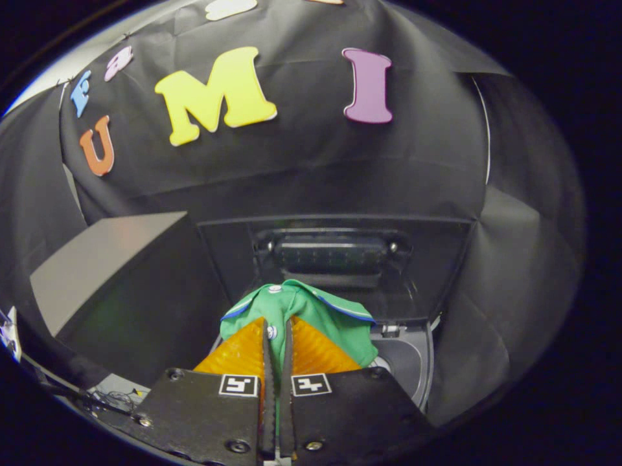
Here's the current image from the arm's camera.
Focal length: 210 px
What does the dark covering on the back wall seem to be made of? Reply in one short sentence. It seems to be made of black fabric or a similar thin sheet material.
How far away does the surface at 381,188 sit from the point where this was shot? Tell me briefly. That's 641 millimetres.
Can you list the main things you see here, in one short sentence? I can see colourful letters on a black backdrop, a green garment, a dark box-like shape, and a gripper with orange fingers.
Looking at this photo, would you say the green garment at pixel 313,310 is nearer to the camera than the surface at 253,146? yes
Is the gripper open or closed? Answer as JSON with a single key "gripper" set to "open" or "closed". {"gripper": "closed"}
